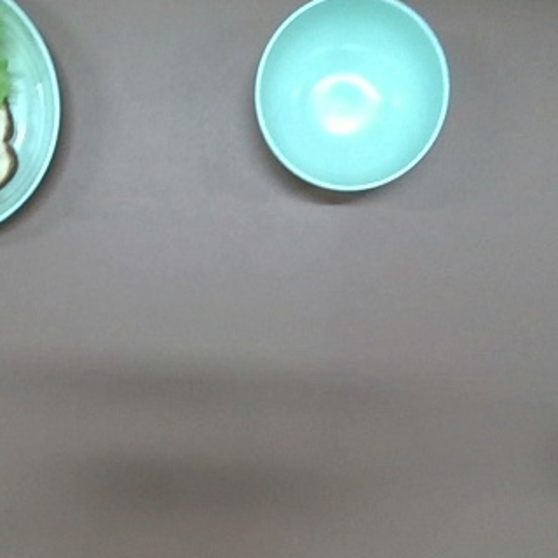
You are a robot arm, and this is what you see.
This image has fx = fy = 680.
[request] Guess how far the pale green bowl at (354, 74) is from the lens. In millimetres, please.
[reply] 510
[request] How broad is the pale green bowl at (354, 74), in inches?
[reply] 5.3
